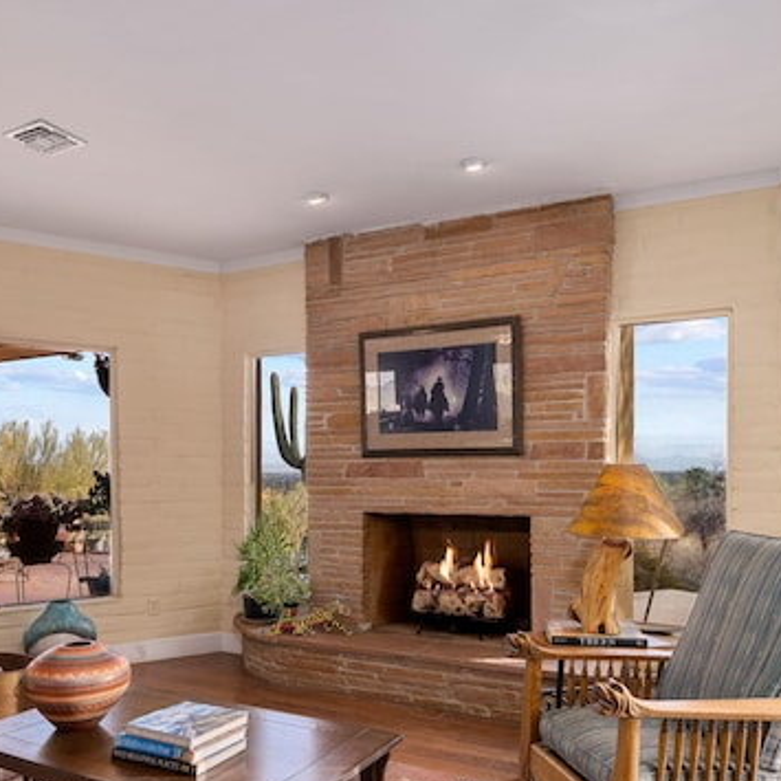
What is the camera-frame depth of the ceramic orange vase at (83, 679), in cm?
229.7
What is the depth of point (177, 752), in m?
2.102
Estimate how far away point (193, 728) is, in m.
2.168
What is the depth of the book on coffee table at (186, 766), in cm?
210.5
